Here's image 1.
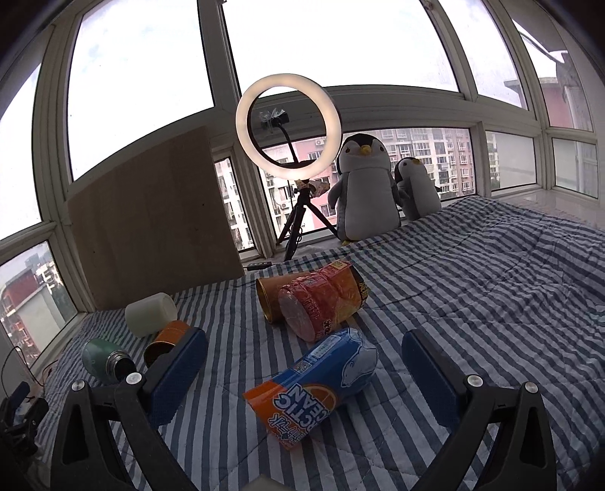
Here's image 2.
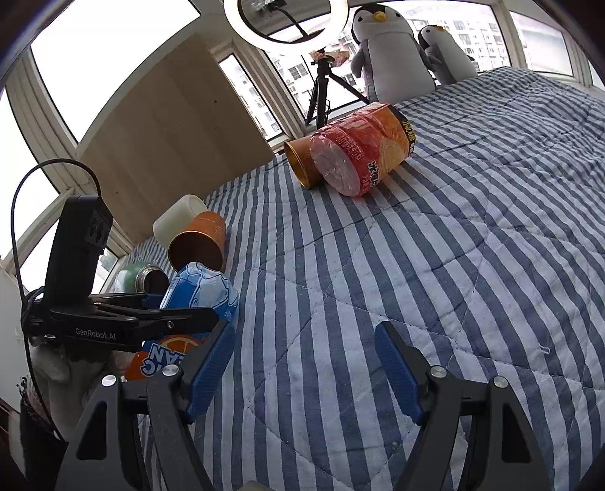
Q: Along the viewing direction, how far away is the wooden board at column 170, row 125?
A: 42.5 cm
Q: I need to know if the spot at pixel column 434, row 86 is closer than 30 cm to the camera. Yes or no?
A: No
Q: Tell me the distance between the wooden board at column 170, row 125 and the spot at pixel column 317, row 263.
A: 51.9 cm
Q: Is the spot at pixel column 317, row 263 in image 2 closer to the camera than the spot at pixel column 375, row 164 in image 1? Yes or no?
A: Yes
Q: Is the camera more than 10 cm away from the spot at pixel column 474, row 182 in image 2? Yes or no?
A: Yes
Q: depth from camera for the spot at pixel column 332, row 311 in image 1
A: 27.3 cm
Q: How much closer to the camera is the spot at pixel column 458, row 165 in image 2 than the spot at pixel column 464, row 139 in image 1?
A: 47.8 cm
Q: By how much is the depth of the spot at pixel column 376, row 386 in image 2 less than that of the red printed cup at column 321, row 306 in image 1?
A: 15.1 cm
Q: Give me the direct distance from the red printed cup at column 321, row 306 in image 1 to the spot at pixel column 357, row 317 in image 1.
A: 8.6 cm
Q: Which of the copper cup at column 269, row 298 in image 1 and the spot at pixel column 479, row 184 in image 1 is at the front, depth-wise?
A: The copper cup at column 269, row 298 in image 1
